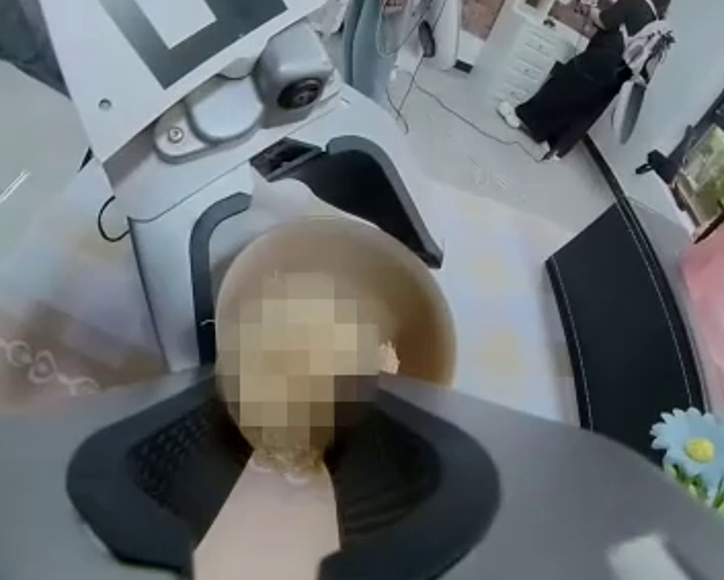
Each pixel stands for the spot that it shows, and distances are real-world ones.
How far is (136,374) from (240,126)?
0.488ft

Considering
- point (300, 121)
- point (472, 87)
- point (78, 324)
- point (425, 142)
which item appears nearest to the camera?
point (300, 121)

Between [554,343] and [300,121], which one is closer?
[300,121]

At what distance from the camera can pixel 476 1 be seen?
77.69 inches

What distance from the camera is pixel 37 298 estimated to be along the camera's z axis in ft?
0.44

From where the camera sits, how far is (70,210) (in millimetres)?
163

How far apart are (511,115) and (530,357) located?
265.3 cm

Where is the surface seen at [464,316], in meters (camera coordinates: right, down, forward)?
(0.078, 0.021, 0.243)

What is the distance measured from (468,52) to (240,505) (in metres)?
3.40

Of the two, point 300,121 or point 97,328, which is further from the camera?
point 97,328

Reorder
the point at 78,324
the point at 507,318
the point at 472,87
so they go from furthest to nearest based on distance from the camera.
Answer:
the point at 472,87
the point at 507,318
the point at 78,324

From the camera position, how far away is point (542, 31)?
1715 millimetres

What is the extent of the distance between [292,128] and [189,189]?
1.88 inches

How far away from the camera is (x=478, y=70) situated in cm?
235.3

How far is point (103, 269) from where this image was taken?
0.524ft

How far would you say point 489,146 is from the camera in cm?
194.2

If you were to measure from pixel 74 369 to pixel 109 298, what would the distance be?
0.161ft

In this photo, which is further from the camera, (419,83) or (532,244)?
(419,83)

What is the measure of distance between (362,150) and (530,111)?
279.4 cm

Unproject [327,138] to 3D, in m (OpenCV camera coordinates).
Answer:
(-0.013, -0.065, 0.123)

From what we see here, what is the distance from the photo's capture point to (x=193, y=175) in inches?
3.82

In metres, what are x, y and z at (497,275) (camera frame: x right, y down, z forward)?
(0.118, -0.010, 0.271)

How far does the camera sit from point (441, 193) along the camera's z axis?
0.30 metres
